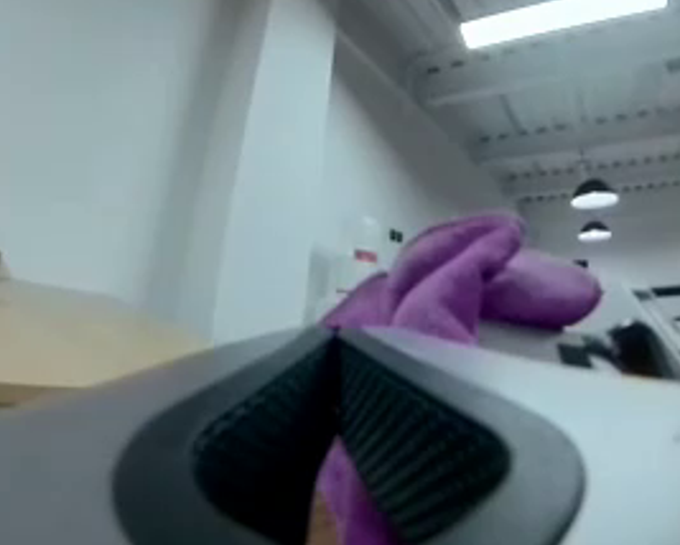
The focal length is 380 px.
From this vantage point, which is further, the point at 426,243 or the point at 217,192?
the point at 217,192

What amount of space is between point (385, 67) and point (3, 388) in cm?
292.5

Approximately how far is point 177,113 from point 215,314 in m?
0.806

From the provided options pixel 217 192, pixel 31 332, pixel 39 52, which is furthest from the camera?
pixel 217 192

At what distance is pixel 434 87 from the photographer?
10.074 ft

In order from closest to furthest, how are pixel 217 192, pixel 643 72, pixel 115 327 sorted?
pixel 115 327 < pixel 217 192 < pixel 643 72

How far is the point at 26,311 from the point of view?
25.19 inches

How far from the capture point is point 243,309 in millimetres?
1464

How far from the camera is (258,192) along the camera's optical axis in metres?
1.476

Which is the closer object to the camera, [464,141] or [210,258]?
[210,258]

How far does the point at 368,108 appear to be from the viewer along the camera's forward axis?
2.531 meters

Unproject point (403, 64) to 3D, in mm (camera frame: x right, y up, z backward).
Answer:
(564, 1697, -2856)

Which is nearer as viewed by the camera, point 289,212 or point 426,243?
point 426,243

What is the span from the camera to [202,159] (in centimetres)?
150.1

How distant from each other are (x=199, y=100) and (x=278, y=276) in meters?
0.821

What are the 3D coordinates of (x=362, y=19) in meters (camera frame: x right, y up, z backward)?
(0.190, 1.775, -2.314)

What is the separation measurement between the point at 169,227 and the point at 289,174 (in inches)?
21.64

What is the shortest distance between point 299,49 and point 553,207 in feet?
13.819

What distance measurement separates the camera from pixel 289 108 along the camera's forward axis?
5.157 feet

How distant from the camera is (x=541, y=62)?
2.539 meters

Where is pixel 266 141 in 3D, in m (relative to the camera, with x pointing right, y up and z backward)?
(-0.303, 0.525, -1.481)

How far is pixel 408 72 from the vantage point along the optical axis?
114.65 inches

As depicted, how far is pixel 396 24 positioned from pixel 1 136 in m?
2.597
